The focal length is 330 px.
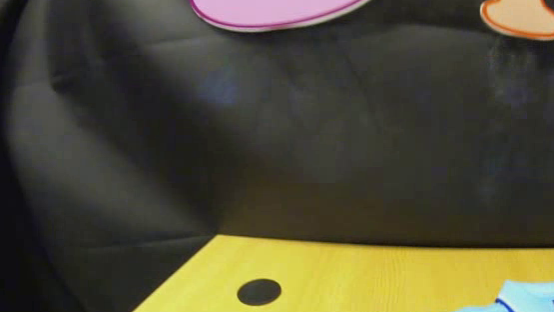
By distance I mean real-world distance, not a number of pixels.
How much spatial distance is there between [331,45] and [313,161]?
0.16m

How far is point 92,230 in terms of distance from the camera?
48.6cm

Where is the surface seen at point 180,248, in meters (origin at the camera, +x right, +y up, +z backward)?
(-0.160, -0.159, -0.475)

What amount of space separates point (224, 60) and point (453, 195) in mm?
339

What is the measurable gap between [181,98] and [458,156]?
354 millimetres

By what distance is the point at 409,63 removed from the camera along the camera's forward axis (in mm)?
318

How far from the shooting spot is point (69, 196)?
1.584 feet

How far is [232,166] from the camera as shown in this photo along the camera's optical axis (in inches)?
16.41

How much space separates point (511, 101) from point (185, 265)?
18.80 inches

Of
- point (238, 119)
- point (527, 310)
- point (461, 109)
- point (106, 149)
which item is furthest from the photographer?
point (106, 149)

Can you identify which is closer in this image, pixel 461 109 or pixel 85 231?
pixel 461 109

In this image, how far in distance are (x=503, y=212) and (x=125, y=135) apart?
0.54m

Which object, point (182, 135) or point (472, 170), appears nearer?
point (472, 170)

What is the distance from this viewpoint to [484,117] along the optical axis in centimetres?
31.0

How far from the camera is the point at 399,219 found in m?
0.38

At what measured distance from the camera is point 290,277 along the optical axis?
34.9cm

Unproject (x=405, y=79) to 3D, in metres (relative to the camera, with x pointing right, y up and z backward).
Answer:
(0.136, 0.101, -0.325)

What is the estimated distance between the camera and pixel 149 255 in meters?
0.48

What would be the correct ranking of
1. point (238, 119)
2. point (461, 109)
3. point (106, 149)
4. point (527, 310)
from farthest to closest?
point (106, 149) → point (238, 119) → point (461, 109) → point (527, 310)

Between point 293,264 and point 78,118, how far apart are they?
1.402ft

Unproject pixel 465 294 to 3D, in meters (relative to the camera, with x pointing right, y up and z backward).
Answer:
(0.197, -0.161, -0.263)

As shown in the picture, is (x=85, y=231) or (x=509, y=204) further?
(x=85, y=231)

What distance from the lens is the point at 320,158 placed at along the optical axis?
1.253 feet
